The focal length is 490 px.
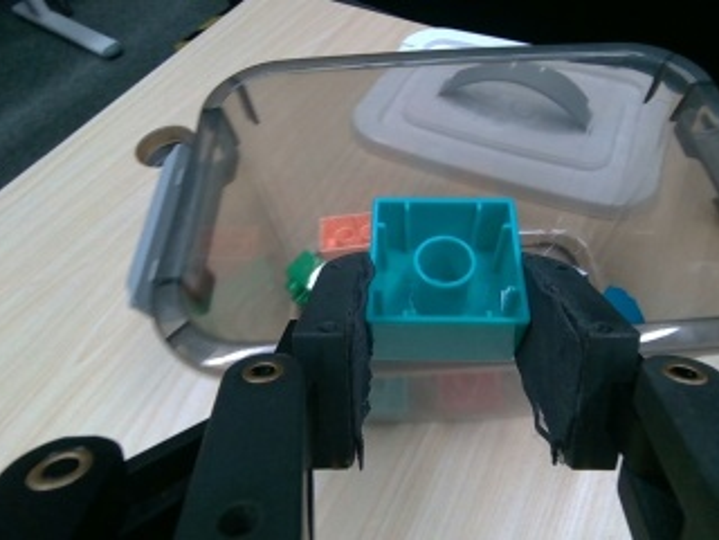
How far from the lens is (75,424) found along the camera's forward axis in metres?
0.292

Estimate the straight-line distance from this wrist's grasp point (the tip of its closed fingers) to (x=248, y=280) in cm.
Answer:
14.8

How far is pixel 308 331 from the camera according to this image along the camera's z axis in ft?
0.259

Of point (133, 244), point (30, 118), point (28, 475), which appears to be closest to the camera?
point (28, 475)

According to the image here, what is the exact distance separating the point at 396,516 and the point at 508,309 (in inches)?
7.30

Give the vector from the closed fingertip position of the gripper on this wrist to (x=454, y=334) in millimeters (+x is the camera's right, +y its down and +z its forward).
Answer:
(-1, 5, -16)

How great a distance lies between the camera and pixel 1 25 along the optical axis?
1.799 m

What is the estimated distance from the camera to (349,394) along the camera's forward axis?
80 mm

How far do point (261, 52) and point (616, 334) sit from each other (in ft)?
1.584

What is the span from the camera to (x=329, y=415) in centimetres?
8.0

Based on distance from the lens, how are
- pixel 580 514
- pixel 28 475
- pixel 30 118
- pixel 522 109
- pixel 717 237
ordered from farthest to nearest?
1. pixel 30 118
2. pixel 522 109
3. pixel 580 514
4. pixel 717 237
5. pixel 28 475

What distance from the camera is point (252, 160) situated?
258 millimetres

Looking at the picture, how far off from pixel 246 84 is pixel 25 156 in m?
1.453

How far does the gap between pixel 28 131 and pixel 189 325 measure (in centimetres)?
161.2

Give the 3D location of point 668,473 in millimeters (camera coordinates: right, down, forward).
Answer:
(39, 26, 57)

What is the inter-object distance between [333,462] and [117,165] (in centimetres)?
39.6

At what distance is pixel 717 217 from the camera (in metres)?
0.206

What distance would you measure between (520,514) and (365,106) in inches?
8.82

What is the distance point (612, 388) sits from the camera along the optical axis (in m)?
0.073

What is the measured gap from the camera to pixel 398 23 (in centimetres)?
48.7

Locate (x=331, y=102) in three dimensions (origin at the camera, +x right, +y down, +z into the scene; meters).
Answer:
(-0.014, -0.087, 0.256)

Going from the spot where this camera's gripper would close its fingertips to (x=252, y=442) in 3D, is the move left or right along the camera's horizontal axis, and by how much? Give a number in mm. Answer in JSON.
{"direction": "left", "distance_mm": 33}

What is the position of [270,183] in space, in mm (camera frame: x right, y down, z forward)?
(-49, -48, 277)

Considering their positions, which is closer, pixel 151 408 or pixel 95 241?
pixel 151 408

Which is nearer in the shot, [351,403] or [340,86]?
[351,403]

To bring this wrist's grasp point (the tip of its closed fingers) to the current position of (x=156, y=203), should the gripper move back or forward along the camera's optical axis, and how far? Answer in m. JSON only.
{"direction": "forward", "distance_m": 0.115}

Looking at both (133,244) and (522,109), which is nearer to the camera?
(522,109)
